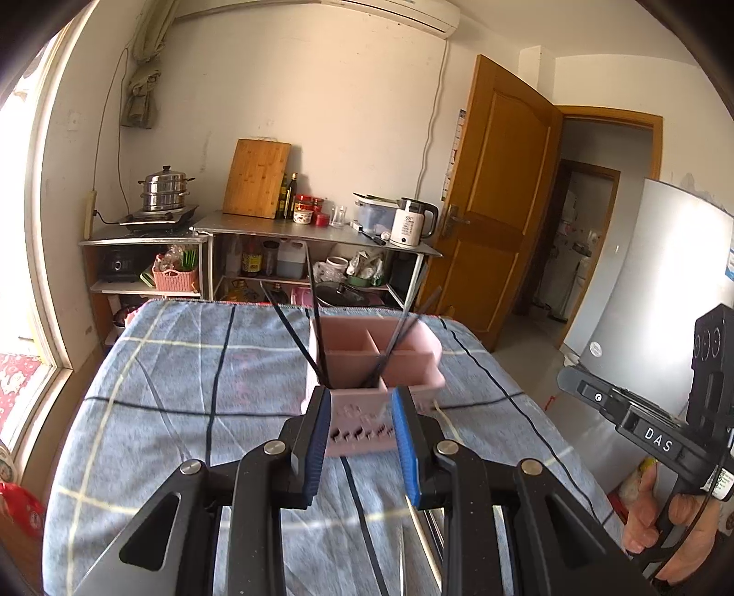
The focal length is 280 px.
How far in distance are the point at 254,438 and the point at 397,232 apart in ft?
3.922

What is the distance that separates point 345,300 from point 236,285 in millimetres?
656

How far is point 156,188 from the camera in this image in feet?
3.080

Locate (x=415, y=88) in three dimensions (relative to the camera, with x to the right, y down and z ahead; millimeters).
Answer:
(320, -1426, 1272)

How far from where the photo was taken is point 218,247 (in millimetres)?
1230

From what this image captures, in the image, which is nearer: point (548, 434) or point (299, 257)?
point (548, 434)

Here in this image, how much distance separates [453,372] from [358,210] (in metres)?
1.240

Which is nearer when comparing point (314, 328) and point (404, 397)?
point (404, 397)

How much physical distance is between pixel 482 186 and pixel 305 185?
99.7 centimetres

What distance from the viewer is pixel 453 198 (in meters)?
1.348

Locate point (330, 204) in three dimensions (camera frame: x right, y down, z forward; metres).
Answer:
(-0.197, -0.680, 1.547)

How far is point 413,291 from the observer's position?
144.3cm

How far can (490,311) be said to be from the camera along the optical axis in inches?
72.24

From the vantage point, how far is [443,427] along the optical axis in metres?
0.382

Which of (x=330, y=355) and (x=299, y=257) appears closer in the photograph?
(x=330, y=355)

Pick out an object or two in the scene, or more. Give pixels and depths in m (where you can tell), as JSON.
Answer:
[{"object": "pink divided utensil holder", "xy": [394, 353], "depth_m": 0.320}, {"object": "wooden door", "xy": [500, 193], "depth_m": 1.384}, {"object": "fridge", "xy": [665, 284]}, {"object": "cloth-covered table", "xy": [183, 390], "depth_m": 0.331}, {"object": "metal rack", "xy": [311, 229]}]

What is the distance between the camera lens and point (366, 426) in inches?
12.04

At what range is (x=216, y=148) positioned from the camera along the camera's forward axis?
1196 millimetres
